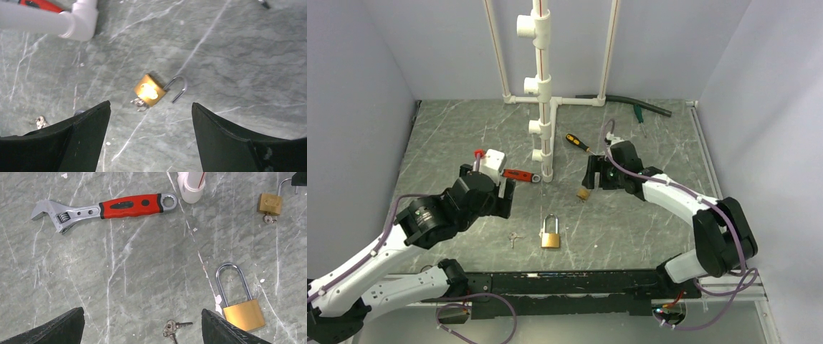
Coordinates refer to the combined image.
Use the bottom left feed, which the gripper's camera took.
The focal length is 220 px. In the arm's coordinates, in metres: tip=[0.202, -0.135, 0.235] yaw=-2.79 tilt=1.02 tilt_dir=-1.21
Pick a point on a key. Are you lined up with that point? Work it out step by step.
Key: at (173, 327)
Going straight down, the gripper lands at: (150, 315)
Offset right in the picture ≈ 0.038 m
Offset up in the picture ≈ -0.020 m
Picture right, in the arm's axes = (cos(yaw), sin(yaw)) = (cos(-2.79), sin(-2.79)) = (-0.939, -0.344)
Picture up, in the arm's axes = (-sin(yaw), cos(yaw)) = (0.344, -0.939)
Move = offset right × picture right + offset up × picture up = 0.038 × (-0.939, -0.344) + (-0.020) × (0.344, -0.939) = (-0.043, 0.006) m
Target = tip + move = (0.202, -0.135) + (-0.043, 0.006) = (0.159, -0.129) m
Distance to move = √((-0.043)² + 0.006²) = 0.043 m
Lined up (within 0.02 m)? 0.043 ≥ 0.02, so no
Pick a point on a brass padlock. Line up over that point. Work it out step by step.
Brass padlock: at (243, 314)
Going straight down, the gripper lands at: (150, 315)
Offset right in the picture ≈ 0.148 m
Offset up in the picture ≈ 0.002 m
Picture right, in the arm's axes = (cos(yaw), sin(yaw)) = (cos(-2.79), sin(-2.79)) = (-0.939, -0.344)
Picture up, in the arm's axes = (-sin(yaw), cos(yaw)) = (0.344, -0.939)
Move = offset right × picture right + offset up × picture up = 0.148 × (-0.939, -0.344) + 0.002 × (0.344, -0.939) = (-0.138, -0.053) m
Target = tip + move = (0.202, -0.135) + (-0.138, -0.053) = (0.064, -0.188) m
Distance to move = √((-0.138)² + (-0.053)²) = 0.148 m
Lined up already (within 0.02 m)? 0.148 ≥ 0.02, so no
